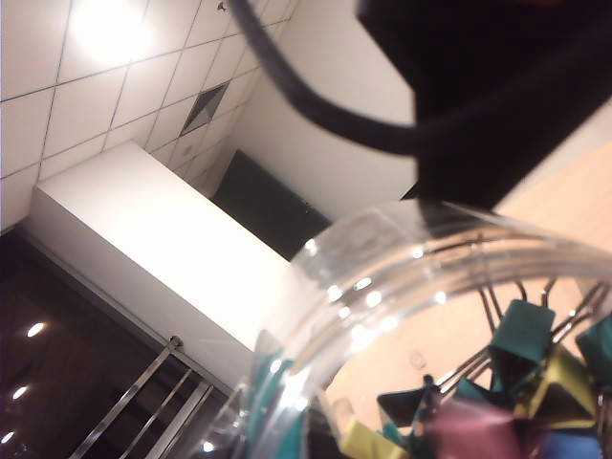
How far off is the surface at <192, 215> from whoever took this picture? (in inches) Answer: 118.2 in
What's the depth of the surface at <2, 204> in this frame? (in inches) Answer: 89.0 in
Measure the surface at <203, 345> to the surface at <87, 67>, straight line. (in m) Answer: 1.825 m
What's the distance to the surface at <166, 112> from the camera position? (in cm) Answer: 302.2 cm
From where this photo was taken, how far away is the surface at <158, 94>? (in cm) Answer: 278.4 cm
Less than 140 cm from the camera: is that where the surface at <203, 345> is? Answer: No
